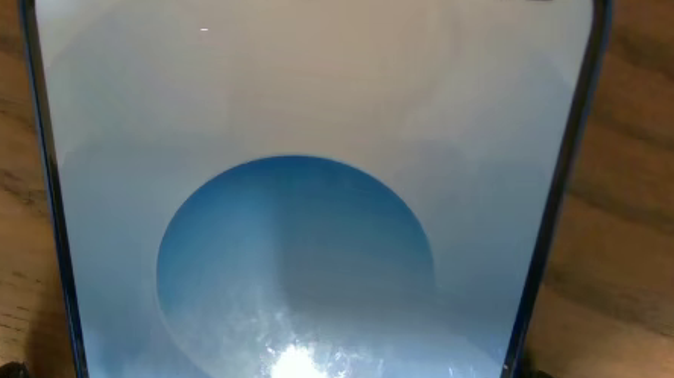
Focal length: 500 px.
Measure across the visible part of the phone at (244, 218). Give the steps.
True size: about 7.6 cm
Edges: (53, 218), (554, 218)
Size in pixels = 554 - 53 = 501 px
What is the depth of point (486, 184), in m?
0.071
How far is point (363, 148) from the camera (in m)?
0.070
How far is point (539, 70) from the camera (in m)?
0.065
